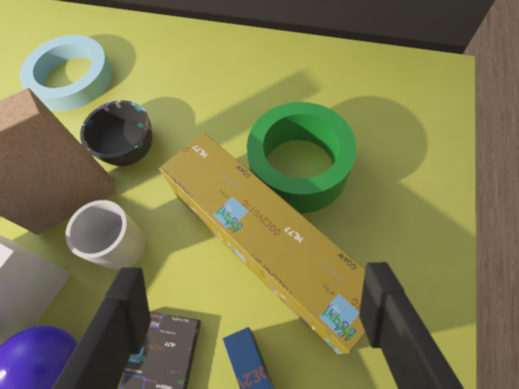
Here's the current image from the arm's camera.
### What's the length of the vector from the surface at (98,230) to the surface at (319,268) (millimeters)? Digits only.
223

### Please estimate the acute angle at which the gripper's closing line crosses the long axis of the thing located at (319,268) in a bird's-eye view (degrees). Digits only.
46

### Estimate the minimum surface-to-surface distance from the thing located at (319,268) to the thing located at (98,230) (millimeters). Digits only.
48

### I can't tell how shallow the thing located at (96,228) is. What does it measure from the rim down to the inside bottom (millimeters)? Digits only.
52

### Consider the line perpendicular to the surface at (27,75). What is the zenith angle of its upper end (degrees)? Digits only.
0

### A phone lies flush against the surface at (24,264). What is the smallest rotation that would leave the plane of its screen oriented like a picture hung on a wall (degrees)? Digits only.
0

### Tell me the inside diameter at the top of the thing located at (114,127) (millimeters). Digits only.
70

